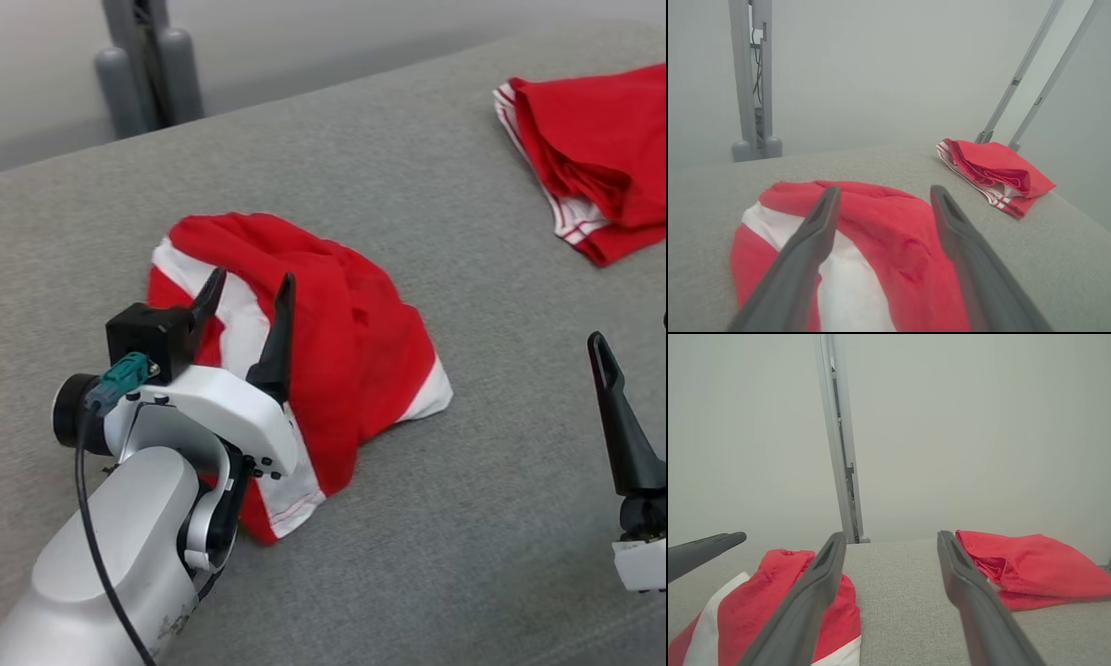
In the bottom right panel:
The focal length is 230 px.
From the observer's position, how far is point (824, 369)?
65.1 cm

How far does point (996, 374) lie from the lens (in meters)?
0.647

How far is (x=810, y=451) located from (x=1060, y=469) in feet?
2.569

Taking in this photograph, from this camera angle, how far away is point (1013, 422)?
2.236ft

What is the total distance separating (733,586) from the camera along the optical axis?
23.1cm

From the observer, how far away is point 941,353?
0.638 m

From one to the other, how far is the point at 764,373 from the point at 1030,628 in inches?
32.26

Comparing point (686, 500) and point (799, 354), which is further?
point (686, 500)

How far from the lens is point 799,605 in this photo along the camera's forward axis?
0.066 metres

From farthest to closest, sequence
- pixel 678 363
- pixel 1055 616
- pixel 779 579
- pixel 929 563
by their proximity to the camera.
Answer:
pixel 678 363 > pixel 929 563 > pixel 1055 616 > pixel 779 579

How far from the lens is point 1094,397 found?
2.140 feet

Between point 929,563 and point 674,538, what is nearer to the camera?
point 929,563

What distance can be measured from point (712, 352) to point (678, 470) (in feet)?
1.239

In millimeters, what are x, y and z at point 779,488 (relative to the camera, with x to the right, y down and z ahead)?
(-361, -37, 741)

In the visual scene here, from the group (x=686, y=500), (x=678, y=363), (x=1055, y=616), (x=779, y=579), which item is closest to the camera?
(x=779, y=579)

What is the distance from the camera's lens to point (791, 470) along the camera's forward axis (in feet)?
2.385

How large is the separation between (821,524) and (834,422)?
1.099ft

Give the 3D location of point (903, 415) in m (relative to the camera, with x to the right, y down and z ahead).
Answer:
(0.040, -0.247, 0.686)

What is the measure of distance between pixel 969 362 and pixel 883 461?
359 millimetres

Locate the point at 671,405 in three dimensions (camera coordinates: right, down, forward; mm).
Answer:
(-642, -280, 662)

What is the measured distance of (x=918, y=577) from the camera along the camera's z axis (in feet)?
1.143

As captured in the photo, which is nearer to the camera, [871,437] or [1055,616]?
[1055,616]

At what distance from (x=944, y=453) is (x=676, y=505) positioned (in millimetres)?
912
